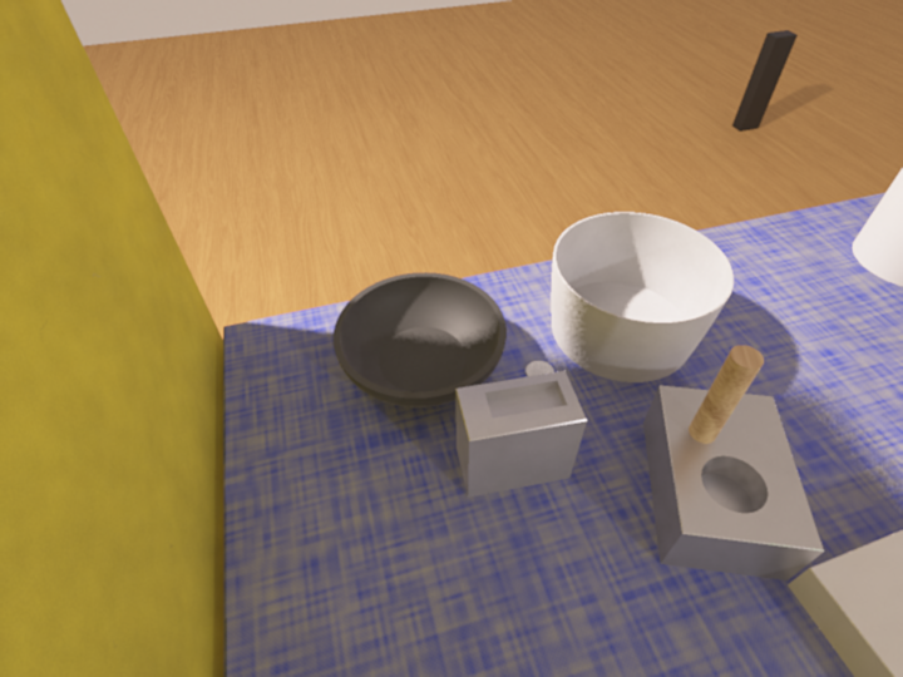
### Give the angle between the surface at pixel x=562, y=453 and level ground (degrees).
90

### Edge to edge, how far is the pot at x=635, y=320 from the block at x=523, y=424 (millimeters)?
52

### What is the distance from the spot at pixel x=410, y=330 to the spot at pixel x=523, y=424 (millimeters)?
149

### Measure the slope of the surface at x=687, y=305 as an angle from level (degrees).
82

